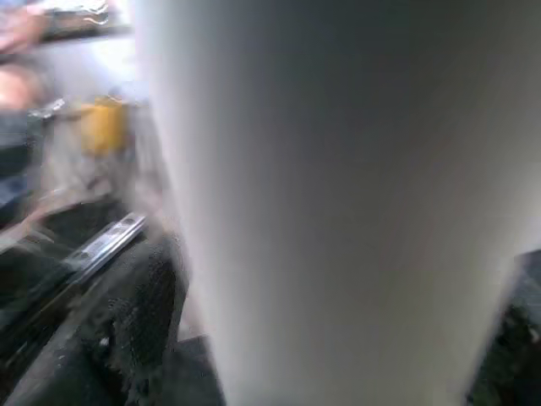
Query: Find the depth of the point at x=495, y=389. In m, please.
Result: It's roughly 0.063 metres from the lens.
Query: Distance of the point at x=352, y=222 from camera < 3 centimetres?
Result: no
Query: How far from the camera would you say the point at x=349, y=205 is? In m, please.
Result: Estimated at 0.047 metres.
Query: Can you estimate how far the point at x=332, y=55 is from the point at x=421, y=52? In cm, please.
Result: Around 1.0 centimetres.
